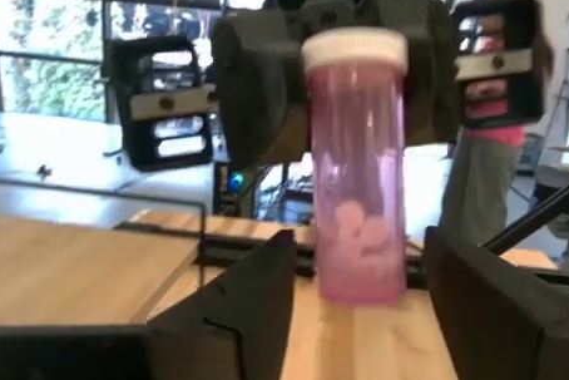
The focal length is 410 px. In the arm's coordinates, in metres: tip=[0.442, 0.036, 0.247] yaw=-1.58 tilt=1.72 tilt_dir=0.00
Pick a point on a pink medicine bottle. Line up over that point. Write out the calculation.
Pink medicine bottle: pixel (355, 57)
Going straight down, the gripper lands at: (358, 246)
Error right in the picture ~ -0.007 m
Error up in the picture ~ -0.004 m
Picture right, in the arm's axes = (cos(yaw), sin(yaw)) = (cos(-1.58), sin(-1.58)) = (-0.009, -1.000)
Picture up, in the arm's axes = (-sin(yaw), cos(yaw)) = (1.000, -0.009)
Move = error right * picture right + error up * picture up = -0.007 * (-0.009, -1.000) + (-0.004) * (1.000, -0.009) = (-0.004, 0.007) m
New position = tip + move = (0.442, 0.036) + (-0.004, 0.007) = (0.438, 0.043) m
Length of the move = sqrt((-0.004)**2 + 0.007**2) = 0.008 m
Lined up already (within 0.02 m)? 0.008 < 0.02, so yes
